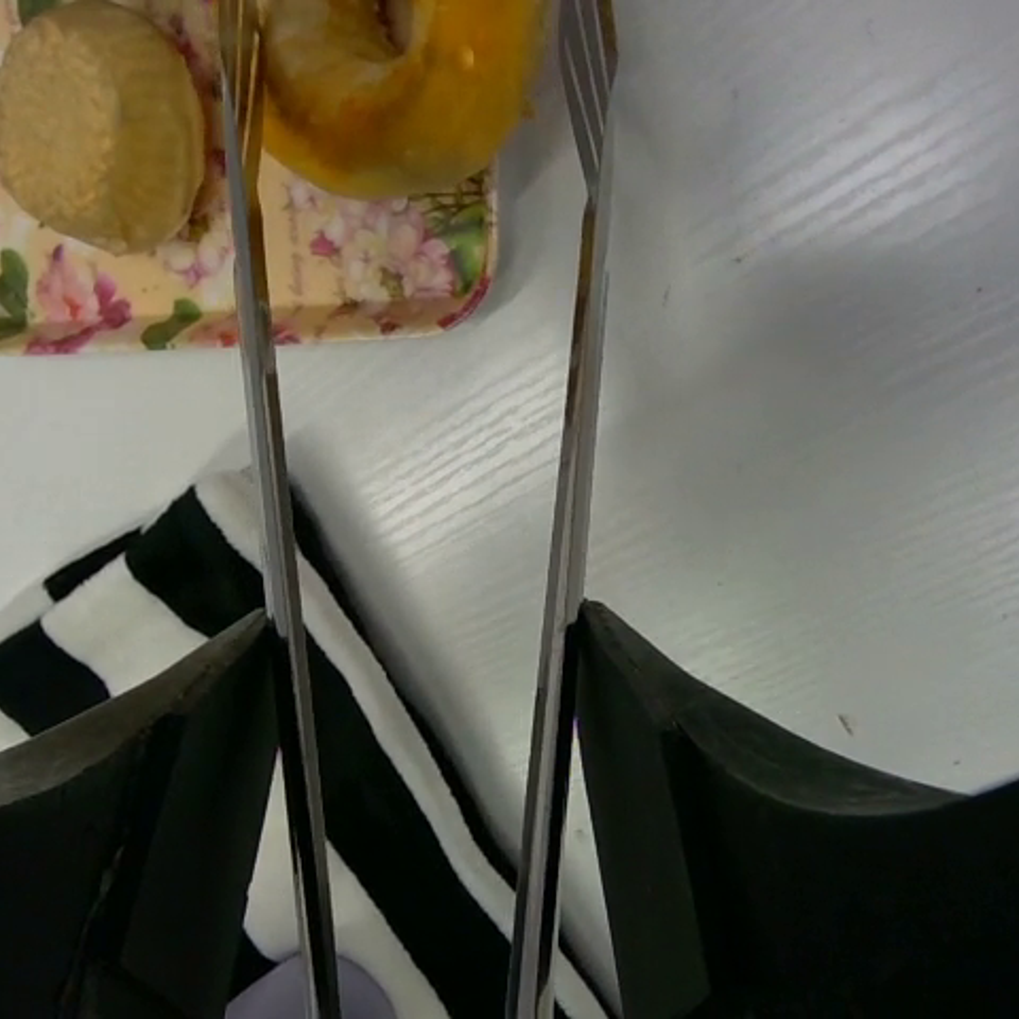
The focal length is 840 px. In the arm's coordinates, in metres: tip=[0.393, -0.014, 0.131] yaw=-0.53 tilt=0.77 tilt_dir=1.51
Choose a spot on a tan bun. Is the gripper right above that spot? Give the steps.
Tan bun: pixel (376, 117)
Going straight down, the gripper lands at: (580, 517)
Error right in the image ≈ -0.036 m
Error up in the image ≈ 0.099 m
Image right, in the arm's axes = (cos(yaw), sin(yaw)) = (cos(-0.53), sin(-0.53)) = (0.863, -0.506)
Image up, in the arm's axes = (-sin(yaw), cos(yaw)) = (0.506, 0.863)
Move = error right × image right + error up × image up = -0.036 × (0.863, -0.506) + 0.099 × (0.506, 0.863) = (0.019, 0.104) m
New position = tip + move = (0.393, -0.014) + (0.019, 0.104) = (0.412, 0.090) m
Distance to move = √(0.019² + 0.104²) = 0.106 m
Lined up (within 0.02 m)? 0.106 ≥ 0.02, so no
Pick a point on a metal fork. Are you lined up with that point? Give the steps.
Metal fork: pixel (589, 58)
Going straight down, the gripper lands at: (580, 517)
Error right in the image ≈ 0.002 m
Error up in the image ≈ 0.118 m
Image right, in the arm's axes = (cos(yaw), sin(yaw)) = (cos(-0.53), sin(-0.53)) = (0.863, -0.506)
Image up, in the arm's axes = (-sin(yaw), cos(yaw)) = (0.506, 0.863)
Move = error right × image right + error up × image up = 0.002 × (0.863, -0.506) + 0.118 × (0.506, 0.863) = (0.061, 0.101) m
New position = tip + move = (0.393, -0.014) + (0.061, 0.101) = (0.454, 0.087) m
Distance to move = √(0.061² + 0.101²) = 0.118 m
Lined up (within 0.02 m)? 0.118 ≥ 0.02, so no
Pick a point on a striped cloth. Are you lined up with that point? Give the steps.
Striped cloth: pixel (423, 882)
Going straight down, the gripper lands at: (580, 517)
Error right in the image ≈ -0.050 m
Error up in the image ≈ -0.127 m
Image right, in the arm's axes = (cos(yaw), sin(yaw)) = (cos(-0.53), sin(-0.53)) = (0.863, -0.506)
Image up, in the arm's axes = (-sin(yaw), cos(yaw)) = (0.506, 0.863)
Move = error right × image right + error up × image up = -0.050 × (0.863, -0.506) + (-0.127) × (0.506, 0.863) = (-0.107, -0.084) m
New position = tip + move = (0.393, -0.014) + (-0.107, -0.084) = (0.286, -0.098) m
Distance to move = √((-0.107)² + (-0.084)²) = 0.136 m
Lined up (within 0.02 m)? 0.136 ≥ 0.02, so no
